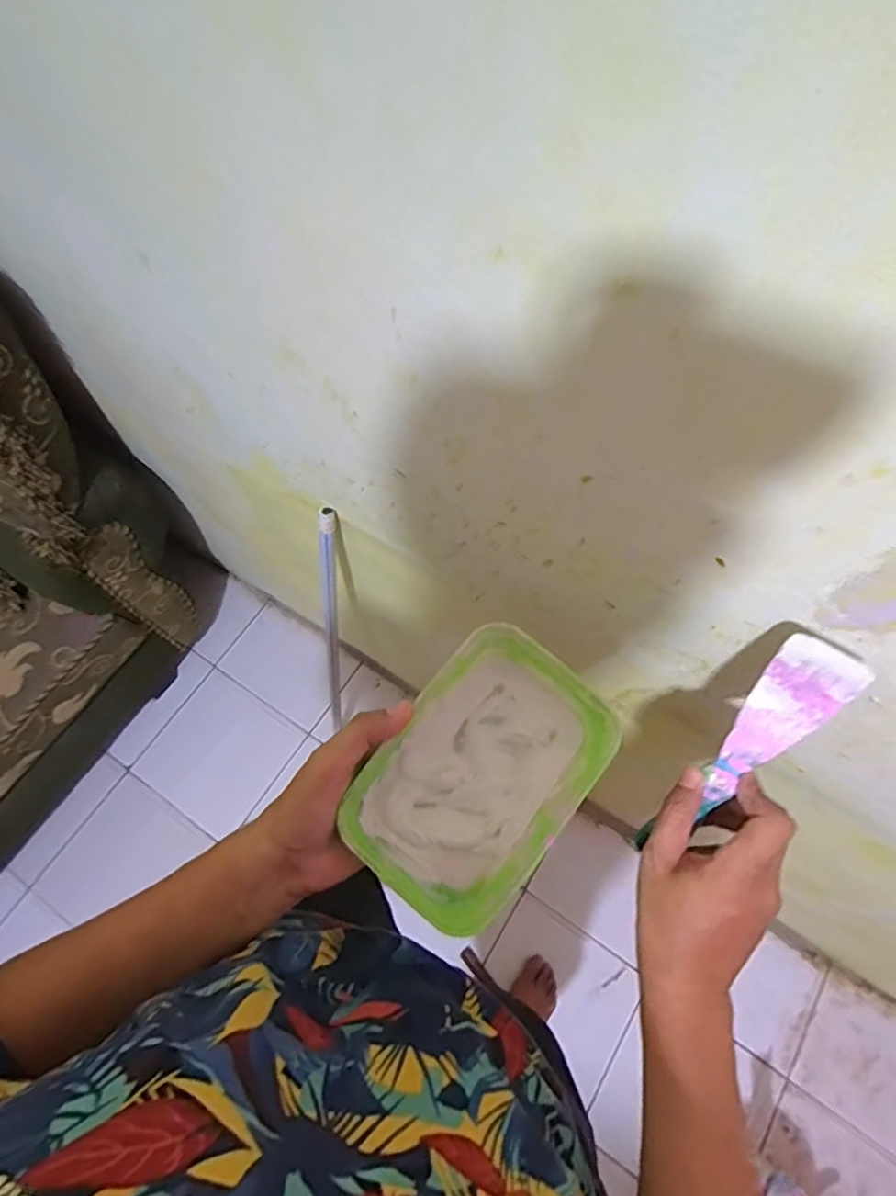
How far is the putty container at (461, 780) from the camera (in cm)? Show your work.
Endpoints: (567, 666), (391, 890)
Real span ≈ 18.8 cm
Span in pixels = √((567 - 391)² + (890 - 666)²) = 285 px
Focal length ≈ 600 px
Distance = focal length × real span / span in pixels = 600 × 18.8 / 285 = 39.6 cm
